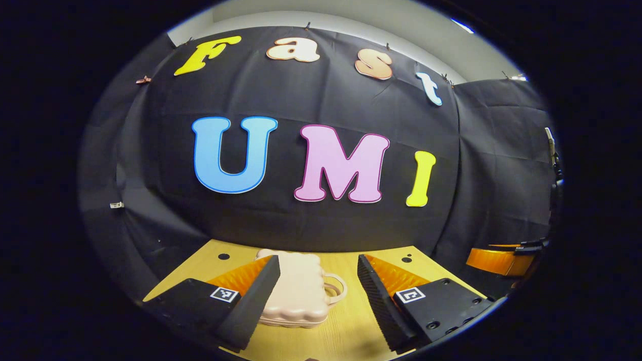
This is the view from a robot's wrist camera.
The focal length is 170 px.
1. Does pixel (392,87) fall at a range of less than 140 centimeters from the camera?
Yep
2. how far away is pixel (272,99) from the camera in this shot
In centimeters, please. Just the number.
52.3
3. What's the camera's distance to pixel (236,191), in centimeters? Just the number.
55.0
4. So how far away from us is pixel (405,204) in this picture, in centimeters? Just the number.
69.8
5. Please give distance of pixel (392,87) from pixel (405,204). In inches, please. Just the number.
24.0
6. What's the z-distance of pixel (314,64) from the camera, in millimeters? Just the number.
506
